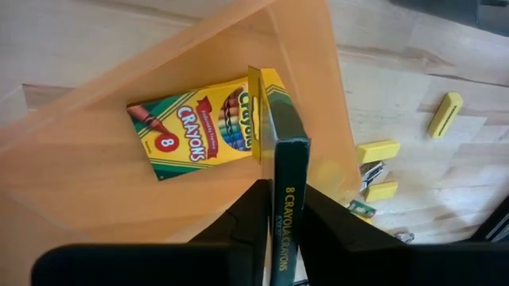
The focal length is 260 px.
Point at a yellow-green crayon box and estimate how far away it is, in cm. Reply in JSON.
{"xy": [192, 124], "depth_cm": 19.8}
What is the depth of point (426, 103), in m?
0.300
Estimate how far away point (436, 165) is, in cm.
38.5
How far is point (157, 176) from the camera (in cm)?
21.7
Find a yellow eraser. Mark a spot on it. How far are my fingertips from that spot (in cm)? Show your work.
Where the fingertips would meet: pixel (280, 191), depth ≈ 11.0 cm
Yellow eraser: pixel (451, 104), depth ≈ 30.1 cm
Forward = object depth - fingertip depth = 30.1 - 11.0 = 19.1 cm
Right of the fingertips ≈ 22.0 cm
Down from the fingertips ≈ -6.8 cm
Total distance = √(forward² + right² + down²) = √(19.1² + 22.0² + (-6.8)²) = 29.9 cm
